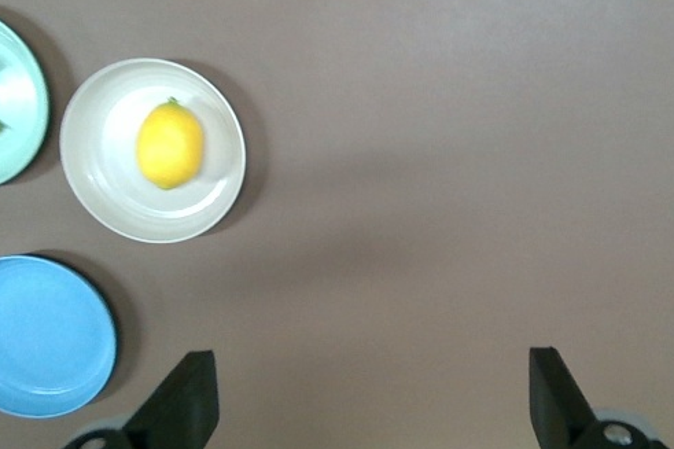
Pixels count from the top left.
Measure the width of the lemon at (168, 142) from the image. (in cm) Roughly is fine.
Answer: 7 cm
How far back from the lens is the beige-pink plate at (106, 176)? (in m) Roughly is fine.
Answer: 0.58 m
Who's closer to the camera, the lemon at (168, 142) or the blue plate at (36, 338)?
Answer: the lemon
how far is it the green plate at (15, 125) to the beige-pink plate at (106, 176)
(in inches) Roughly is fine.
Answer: 4 in
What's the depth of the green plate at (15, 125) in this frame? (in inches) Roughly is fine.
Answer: 23 in
